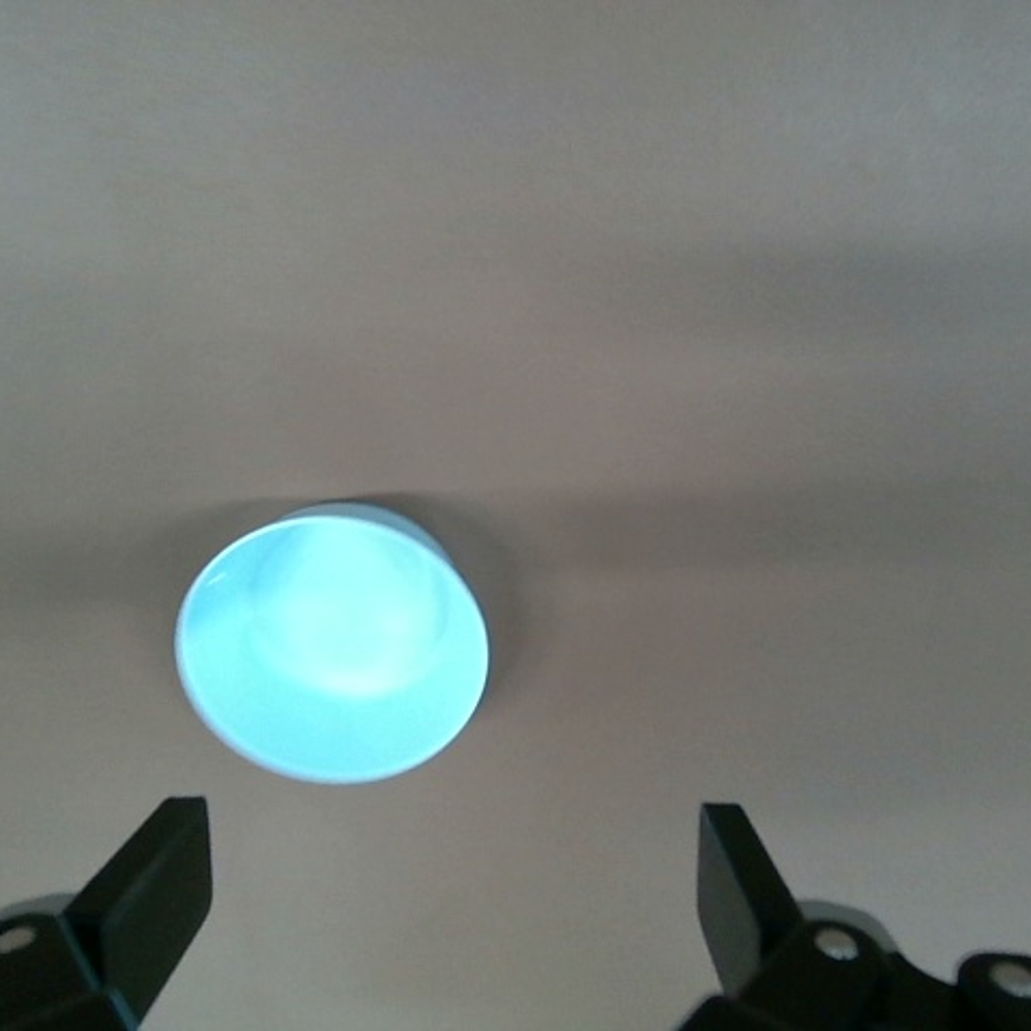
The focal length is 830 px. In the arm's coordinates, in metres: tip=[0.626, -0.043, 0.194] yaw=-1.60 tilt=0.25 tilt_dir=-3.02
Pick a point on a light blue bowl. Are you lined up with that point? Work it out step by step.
Light blue bowl: at (331, 634)
Spot straight below the gripper: (466, 493)
Gap right in the picture ≈ -0.062 m
Gap up in the picture ≈ -0.066 m
Picture right, in the arm's axes = (cos(yaw), sin(yaw)) = (cos(-1.60), sin(-1.60)) = (-0.029, -1.000)
Picture up, in the arm's axes = (-sin(yaw), cos(yaw)) = (1.000, -0.029)
Move = gap right × picture right + gap up × picture up = -0.062 × (-0.029, -1.000) + (-0.066) × (1.000, -0.029) = (-0.064, 0.064) m
New position = tip + move = (0.626, -0.043) + (-0.064, 0.064) = (0.562, 0.021) m
Distance to move = √((-0.064)² + 0.064²) = 0.091 m
Lined up (within 0.02 m)? 0.091 ≥ 0.02, so no
